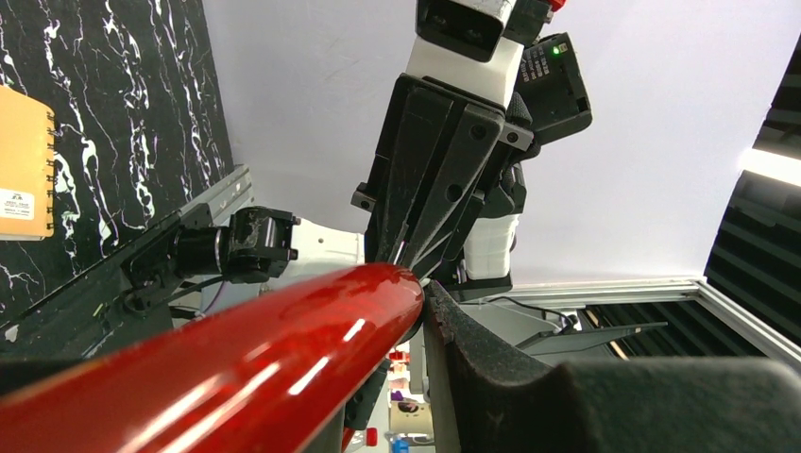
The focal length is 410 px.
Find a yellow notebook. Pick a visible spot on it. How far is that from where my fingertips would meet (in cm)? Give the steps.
Where the fingertips would meet: at (386, 279), depth ≈ 14.9 cm
Yellow notebook: at (25, 115), depth ≈ 30.0 cm
Forward = object depth - fingertip depth = 30.0 - 14.9 = 15.1 cm
Right of the fingertips ≈ -27.1 cm
Down from the fingertips ≈ -10.3 cm
Distance = sqrt(forward^2 + right^2 + down^2) = sqrt(15.1^2 + (-27.1)^2 + (-10.3)^2) = 32.7 cm
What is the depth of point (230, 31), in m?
0.667
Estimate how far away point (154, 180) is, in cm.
47.8
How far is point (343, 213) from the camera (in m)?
0.811
